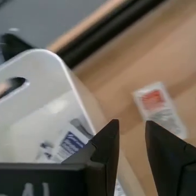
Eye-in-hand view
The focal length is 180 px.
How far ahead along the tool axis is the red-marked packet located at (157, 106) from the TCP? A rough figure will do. Approx. 69 mm.
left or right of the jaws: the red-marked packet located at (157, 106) Pretty sure it's right.
